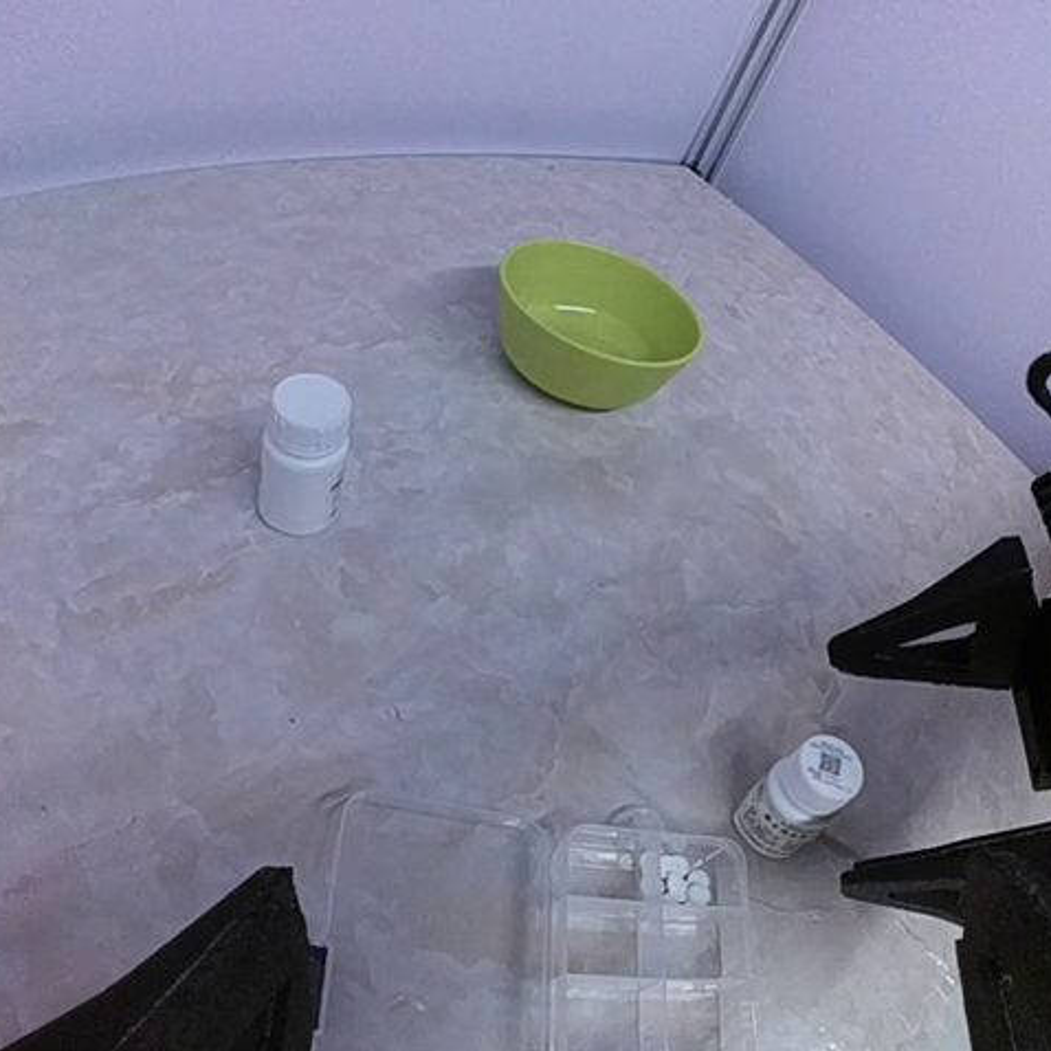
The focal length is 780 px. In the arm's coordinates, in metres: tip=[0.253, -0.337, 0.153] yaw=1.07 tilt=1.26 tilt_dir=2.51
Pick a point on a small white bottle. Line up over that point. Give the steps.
Small white bottle: pixel (306, 434)
Where the gripper would land: (444, 1032)
Error right in the picture: about -0.082 m
Error up in the picture: about 0.171 m
Picture right, in the arm's axes = (cos(yaw), sin(yaw)) = (cos(1.07), sin(1.07)) = (0.480, 0.877)
Picture up, in the arm's axes = (-sin(yaw), cos(yaw)) = (-0.877, 0.480)
Move = error right * picture right + error up * picture up = -0.082 * (0.480, 0.877) + 0.171 * (-0.877, 0.480) = (-0.189, 0.010) m
New position = tip + move = (0.253, -0.337) + (-0.189, 0.010) = (0.064, -0.327) m
Length of the move = sqrt((-0.189)^2 + 0.010^2) = 0.189 m
Lined up already (within 0.02 m)? 0.189 >= 0.02, so no
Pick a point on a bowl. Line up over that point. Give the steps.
Bowl: pixel (610, 319)
Where the gripper would land: (444, 1032)
Error right in the picture: about 0.040 m
Error up in the picture: about 0.367 m
Picture right, in the arm's axes = (cos(yaw), sin(yaw)) = (cos(1.07), sin(1.07)) = (0.480, 0.877)
Picture up, in the arm's axes = (-sin(yaw), cos(yaw)) = (-0.877, 0.480)
Move = error right * picture right + error up * picture up = 0.040 * (0.480, 0.877) + 0.367 * (-0.877, 0.480) = (-0.303, 0.211) m
New position = tip + move = (0.253, -0.337) + (-0.303, 0.211) = (-0.050, -0.126) m
Length of the move = sqrt((-0.303)^2 + 0.211^2) = 0.369 m
Lined up already (within 0.02 m)? 0.369 >= 0.02, so no
